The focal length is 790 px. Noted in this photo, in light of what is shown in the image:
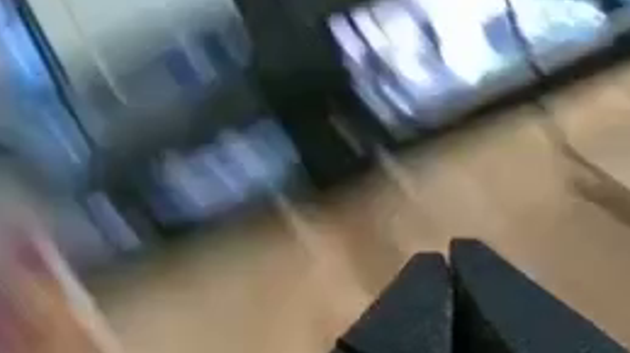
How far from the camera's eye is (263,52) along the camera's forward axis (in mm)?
735

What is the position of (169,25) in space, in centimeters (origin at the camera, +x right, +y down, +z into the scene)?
(-53.0, -55.7, 292.9)

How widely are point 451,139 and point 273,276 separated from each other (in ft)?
0.810

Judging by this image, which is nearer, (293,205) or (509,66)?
(293,205)

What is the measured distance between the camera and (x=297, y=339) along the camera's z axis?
0.557 meters

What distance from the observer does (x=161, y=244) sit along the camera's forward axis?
83.9 cm

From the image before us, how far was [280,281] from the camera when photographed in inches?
26.06

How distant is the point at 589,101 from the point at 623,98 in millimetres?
41

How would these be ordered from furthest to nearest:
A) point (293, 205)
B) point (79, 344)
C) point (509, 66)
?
point (509, 66), point (293, 205), point (79, 344)

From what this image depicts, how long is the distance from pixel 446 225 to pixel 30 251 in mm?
322

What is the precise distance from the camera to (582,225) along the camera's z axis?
0.526 m

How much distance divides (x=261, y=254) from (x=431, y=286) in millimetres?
652

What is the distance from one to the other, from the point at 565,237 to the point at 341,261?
0.192 metres

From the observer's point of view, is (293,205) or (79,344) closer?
(79,344)

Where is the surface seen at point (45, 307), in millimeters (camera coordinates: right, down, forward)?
(-208, 101, 635)

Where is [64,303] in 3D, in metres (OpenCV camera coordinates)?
(-0.194, 0.098, 0.637)

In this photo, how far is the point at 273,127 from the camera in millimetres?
757

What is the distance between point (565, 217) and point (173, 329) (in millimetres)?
326

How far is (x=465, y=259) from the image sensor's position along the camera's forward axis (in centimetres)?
9.5

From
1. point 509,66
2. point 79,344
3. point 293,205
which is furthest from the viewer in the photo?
point 509,66

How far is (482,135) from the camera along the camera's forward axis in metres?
0.770

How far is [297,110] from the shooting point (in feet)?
2.466
